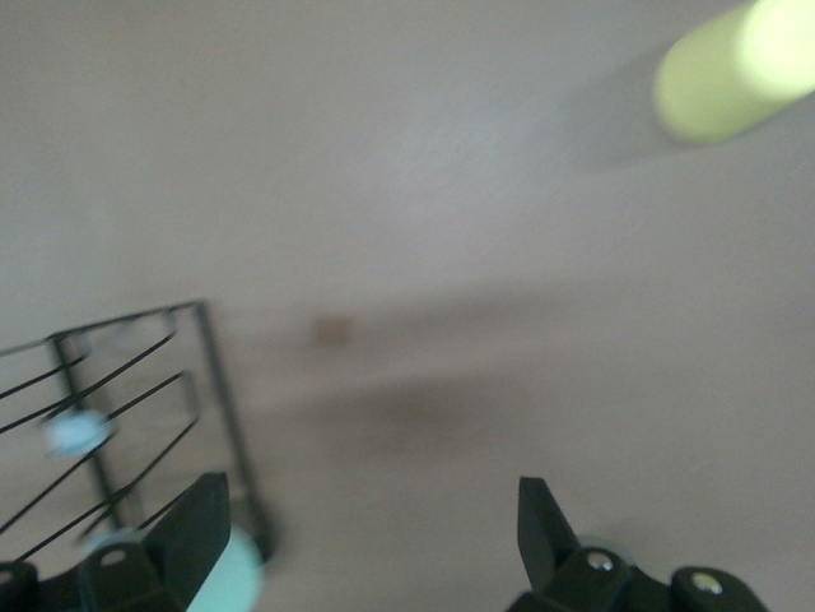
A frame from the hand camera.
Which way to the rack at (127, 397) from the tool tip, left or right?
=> I'd say left.
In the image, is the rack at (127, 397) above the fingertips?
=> Yes.
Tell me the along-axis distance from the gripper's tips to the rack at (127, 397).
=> It's 24.0 cm.
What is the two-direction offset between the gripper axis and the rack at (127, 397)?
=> Shift 22.1 cm left and 4.2 cm down.
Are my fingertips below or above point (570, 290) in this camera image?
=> In the camera image, the fingertips are below point (570, 290).
